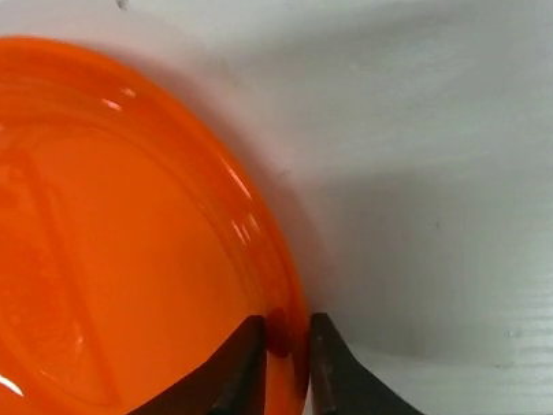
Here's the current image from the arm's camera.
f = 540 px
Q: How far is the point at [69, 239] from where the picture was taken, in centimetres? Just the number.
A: 16.7
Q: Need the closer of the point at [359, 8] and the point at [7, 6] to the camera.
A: point at [359, 8]
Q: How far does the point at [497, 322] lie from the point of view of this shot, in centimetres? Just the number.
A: 13.1
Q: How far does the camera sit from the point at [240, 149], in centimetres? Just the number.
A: 14.4
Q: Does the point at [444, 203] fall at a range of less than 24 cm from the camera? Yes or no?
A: Yes.
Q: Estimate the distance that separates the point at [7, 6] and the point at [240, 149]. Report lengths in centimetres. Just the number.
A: 7.8
